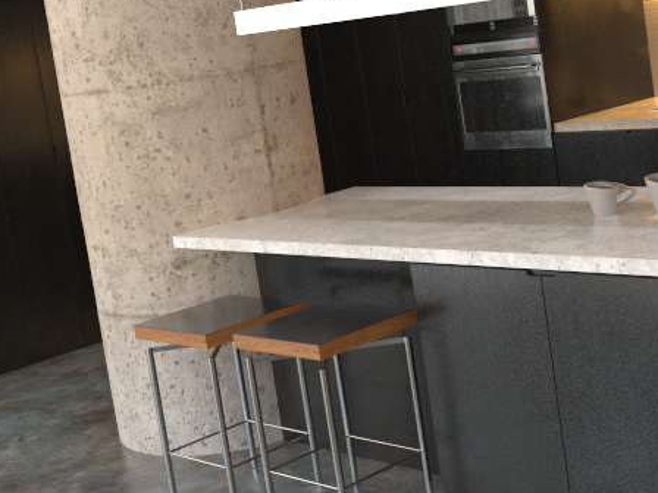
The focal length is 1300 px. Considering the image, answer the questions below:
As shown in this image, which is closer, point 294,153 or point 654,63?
point 294,153

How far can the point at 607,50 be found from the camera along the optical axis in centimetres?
748

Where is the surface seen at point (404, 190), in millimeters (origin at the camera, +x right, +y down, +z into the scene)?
(321, -241, 5508)

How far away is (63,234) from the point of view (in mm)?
7677

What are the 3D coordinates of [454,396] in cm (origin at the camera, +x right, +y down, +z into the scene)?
(40, 48, 421)

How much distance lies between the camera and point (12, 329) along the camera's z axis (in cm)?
749

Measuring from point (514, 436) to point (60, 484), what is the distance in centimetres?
219

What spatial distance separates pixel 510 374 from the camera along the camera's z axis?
4.00 meters

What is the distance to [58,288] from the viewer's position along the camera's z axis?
7.67 metres

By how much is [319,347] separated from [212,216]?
4.30 ft

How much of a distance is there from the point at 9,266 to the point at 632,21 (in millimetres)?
3897

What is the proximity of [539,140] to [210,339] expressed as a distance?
3.24m

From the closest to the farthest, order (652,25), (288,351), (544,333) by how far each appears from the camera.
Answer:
1. (544,333)
2. (288,351)
3. (652,25)

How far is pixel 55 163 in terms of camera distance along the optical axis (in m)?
7.62

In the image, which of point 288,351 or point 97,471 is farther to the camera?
point 97,471

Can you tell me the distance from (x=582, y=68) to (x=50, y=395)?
3420mm

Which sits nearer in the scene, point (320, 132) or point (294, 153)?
point (294, 153)

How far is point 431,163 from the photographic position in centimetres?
792

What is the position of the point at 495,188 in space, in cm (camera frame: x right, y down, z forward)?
(66, -23, 517)

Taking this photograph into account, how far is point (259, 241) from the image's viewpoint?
15.7 ft

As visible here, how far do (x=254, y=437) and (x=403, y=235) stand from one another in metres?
1.45

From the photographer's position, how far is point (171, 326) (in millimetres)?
4769

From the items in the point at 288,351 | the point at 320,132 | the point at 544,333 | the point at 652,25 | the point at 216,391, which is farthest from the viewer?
the point at 320,132
